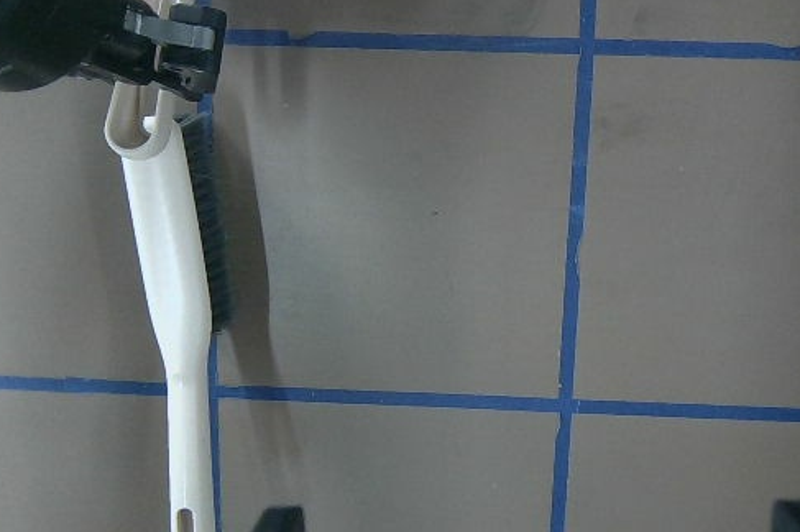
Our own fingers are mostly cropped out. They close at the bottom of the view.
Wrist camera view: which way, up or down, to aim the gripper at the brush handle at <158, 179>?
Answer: Up.
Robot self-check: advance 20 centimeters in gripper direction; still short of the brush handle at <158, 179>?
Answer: Yes.
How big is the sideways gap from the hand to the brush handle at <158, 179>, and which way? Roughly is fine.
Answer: 20 centimeters left.
